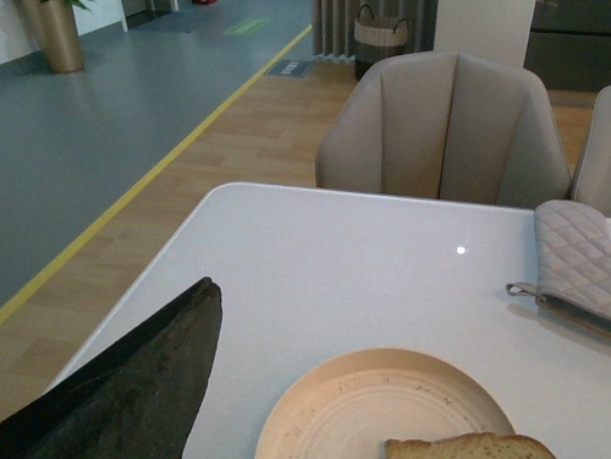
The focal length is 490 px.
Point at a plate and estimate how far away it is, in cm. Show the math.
Location: (369, 397)
Edges: (255, 457), (469, 378)
Span in the image = √((469 − 255)² + (457 − 378)²) = 228 px
True span ≈ 20.1 cm
Distance = focal length × true span / span in the image = 490 × 20.1 / 228 = 43.2 cm
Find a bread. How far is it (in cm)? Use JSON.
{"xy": [484, 458], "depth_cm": 37.6}
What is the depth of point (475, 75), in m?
0.856
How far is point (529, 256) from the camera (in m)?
0.670
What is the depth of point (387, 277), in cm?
63.1
